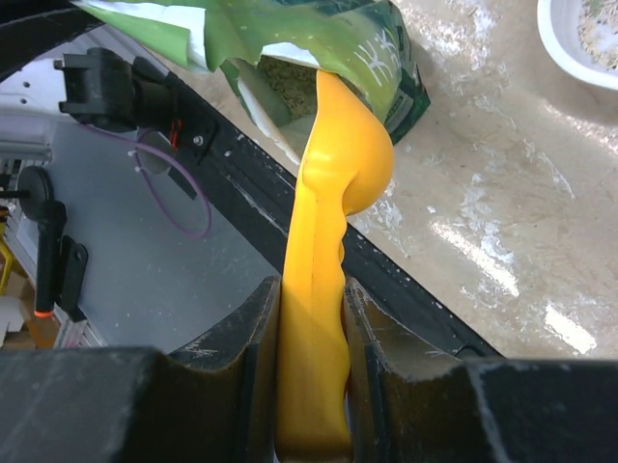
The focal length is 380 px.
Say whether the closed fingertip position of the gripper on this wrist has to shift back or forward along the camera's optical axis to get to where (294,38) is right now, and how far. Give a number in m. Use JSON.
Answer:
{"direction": "forward", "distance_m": 0.064}

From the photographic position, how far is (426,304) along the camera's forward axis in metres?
0.41

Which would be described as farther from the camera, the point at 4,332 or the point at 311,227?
the point at 4,332

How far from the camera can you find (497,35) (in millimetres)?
345

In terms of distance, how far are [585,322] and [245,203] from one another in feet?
1.30

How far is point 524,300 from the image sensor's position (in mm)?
363

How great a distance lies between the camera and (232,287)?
53.8 cm

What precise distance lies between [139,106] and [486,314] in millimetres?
478

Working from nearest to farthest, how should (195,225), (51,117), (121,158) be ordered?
(51,117) → (195,225) → (121,158)

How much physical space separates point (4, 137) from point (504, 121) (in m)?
0.81

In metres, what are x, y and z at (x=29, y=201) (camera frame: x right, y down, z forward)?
(-0.571, -0.072, 0.745)

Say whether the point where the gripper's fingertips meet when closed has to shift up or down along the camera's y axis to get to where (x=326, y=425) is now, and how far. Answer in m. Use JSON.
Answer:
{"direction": "down", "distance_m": 0.031}

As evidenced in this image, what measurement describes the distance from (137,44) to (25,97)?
0.23 metres

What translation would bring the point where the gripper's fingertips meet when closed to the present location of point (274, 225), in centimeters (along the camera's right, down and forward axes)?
(-5.2, -3.3, 33.9)

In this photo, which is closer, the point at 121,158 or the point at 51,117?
the point at 51,117

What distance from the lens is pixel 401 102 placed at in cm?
35.3

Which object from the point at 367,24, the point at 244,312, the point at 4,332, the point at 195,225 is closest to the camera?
the point at 244,312

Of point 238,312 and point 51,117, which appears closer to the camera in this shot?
point 238,312

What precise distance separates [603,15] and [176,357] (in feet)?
1.32

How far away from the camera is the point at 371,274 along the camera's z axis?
0.43 m

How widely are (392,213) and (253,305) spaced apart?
12.91 inches

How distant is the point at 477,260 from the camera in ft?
1.25

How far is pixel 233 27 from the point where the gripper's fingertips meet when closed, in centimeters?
14.5

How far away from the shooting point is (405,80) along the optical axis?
0.34 metres

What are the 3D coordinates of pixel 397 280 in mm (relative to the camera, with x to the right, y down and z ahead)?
(89, 47, 421)

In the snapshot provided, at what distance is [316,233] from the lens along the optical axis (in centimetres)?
14.1

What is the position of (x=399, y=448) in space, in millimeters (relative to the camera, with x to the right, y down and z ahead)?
(13, 34, 60)
